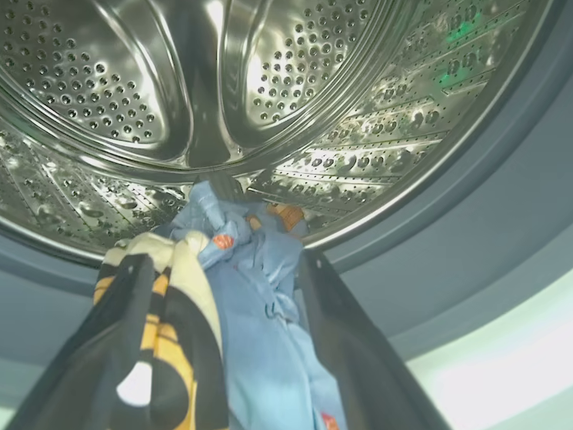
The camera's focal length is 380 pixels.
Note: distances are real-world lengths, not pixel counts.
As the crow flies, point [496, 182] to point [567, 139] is 0.033 metres.
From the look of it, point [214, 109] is 0.446 metres from the camera.
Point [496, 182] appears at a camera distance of 0.190 metres.
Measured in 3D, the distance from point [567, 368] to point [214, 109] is 0.387 metres.
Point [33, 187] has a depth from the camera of 0.335 metres.
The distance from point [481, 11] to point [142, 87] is 0.343 metres.
